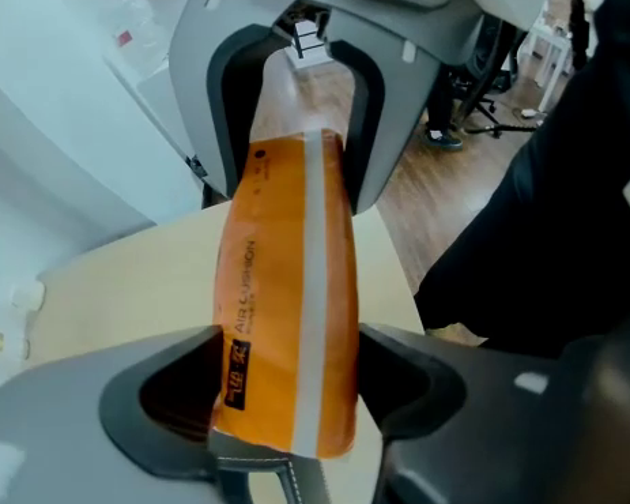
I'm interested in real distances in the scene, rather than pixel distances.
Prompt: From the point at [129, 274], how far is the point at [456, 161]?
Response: Looks like 64.5 inches.

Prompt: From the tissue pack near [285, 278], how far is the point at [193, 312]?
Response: Looks like 8.2 inches.

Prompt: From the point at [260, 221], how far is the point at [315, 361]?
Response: Looks like 2.6 inches.

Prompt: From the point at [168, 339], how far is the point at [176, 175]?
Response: Looks like 47.2 inches.

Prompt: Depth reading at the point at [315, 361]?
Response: Its depth is about 3.0 inches.

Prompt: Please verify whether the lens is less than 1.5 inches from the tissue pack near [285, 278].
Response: No.

